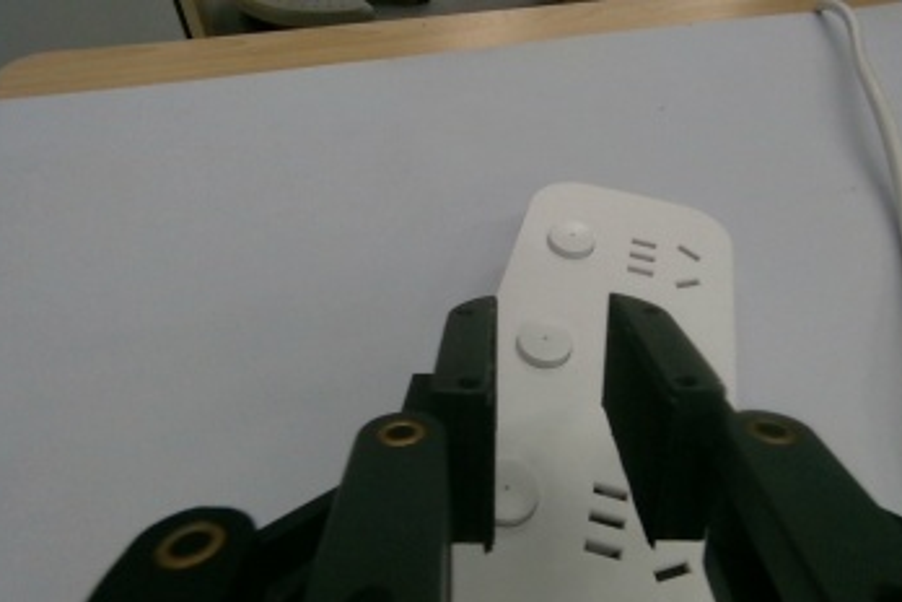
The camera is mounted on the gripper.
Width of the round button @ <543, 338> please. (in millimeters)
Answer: 14 millimeters.
